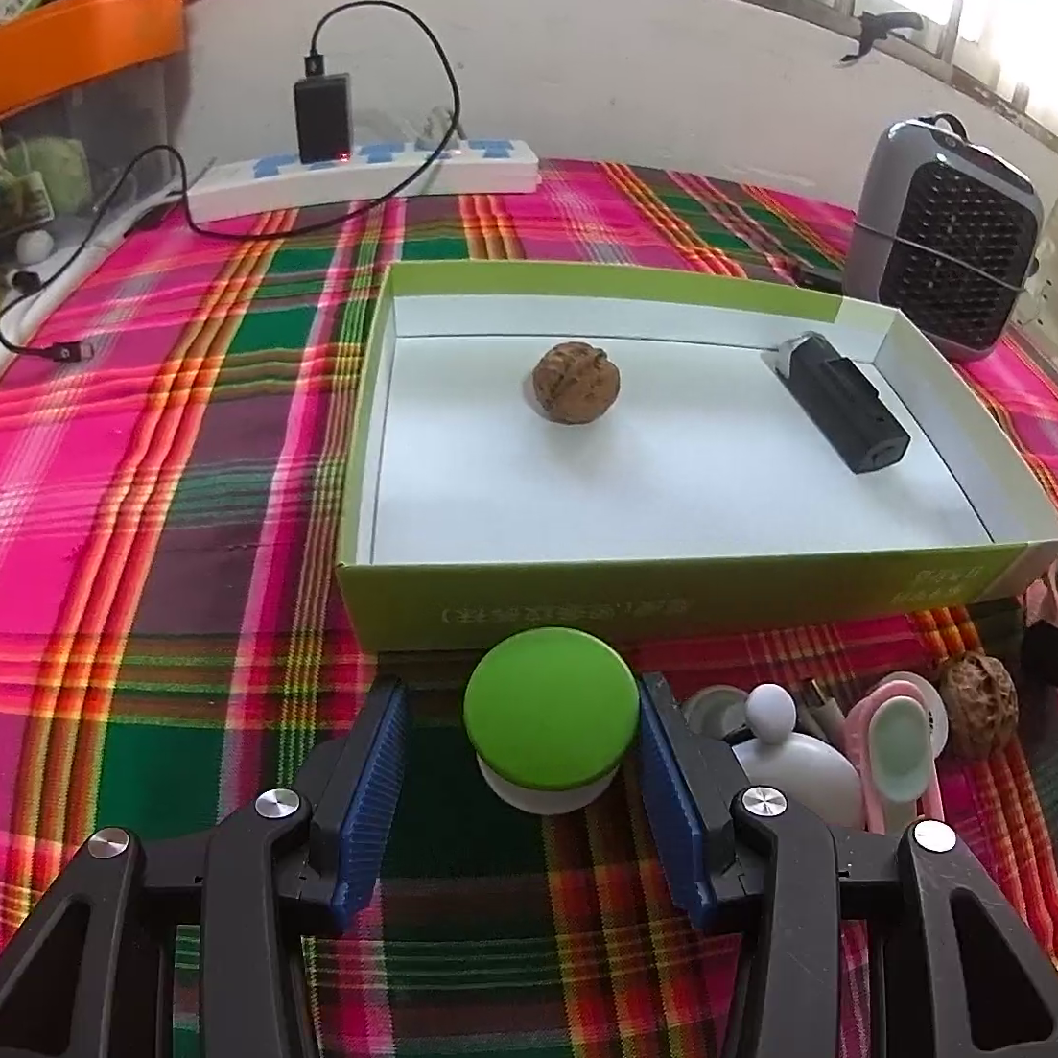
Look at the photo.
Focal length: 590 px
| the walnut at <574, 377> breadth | 2.9 cm |
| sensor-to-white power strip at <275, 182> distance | 32.7 cm |
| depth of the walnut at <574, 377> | 18.6 cm |
